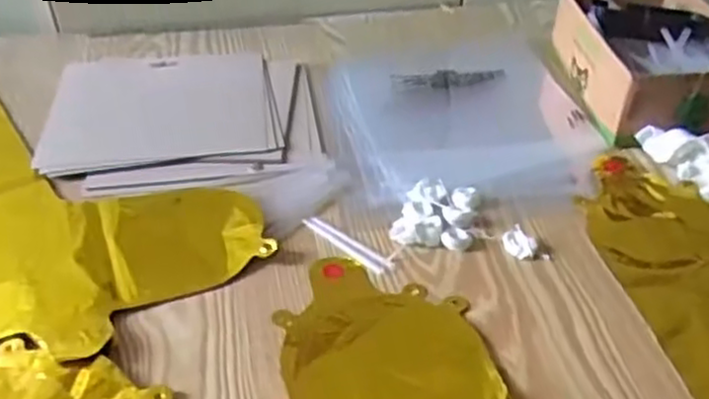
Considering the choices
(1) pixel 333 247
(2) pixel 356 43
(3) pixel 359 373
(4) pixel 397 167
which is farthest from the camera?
(2) pixel 356 43

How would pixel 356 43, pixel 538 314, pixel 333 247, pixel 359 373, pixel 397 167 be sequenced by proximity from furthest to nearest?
pixel 356 43, pixel 397 167, pixel 333 247, pixel 538 314, pixel 359 373

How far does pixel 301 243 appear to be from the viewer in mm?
522

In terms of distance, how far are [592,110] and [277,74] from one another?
1.000 ft

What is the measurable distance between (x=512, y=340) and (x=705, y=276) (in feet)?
0.487

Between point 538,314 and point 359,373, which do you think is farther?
point 538,314

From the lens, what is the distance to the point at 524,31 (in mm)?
790

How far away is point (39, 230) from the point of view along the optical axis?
0.530 m

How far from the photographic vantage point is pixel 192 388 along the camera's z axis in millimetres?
426

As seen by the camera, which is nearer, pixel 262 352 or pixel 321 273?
pixel 262 352

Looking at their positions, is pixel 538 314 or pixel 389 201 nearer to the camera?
pixel 538 314

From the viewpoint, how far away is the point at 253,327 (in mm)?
463

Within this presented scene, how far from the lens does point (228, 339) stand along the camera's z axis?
457 millimetres

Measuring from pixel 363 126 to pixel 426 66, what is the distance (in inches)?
5.16

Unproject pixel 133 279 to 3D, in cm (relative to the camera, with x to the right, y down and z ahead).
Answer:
(-15.3, 5.5, 49.1)

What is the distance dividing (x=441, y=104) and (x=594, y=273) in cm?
24.6

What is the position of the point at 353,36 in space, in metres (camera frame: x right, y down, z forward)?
(-0.002, -0.182, 0.787)

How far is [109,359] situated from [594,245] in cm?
34.7

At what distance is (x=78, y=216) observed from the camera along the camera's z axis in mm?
543

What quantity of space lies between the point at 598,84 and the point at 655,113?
0.059 meters

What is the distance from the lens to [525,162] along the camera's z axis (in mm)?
604

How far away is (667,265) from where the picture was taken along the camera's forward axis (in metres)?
0.500

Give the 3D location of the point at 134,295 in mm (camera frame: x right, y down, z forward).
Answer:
(-149, 65, 480)
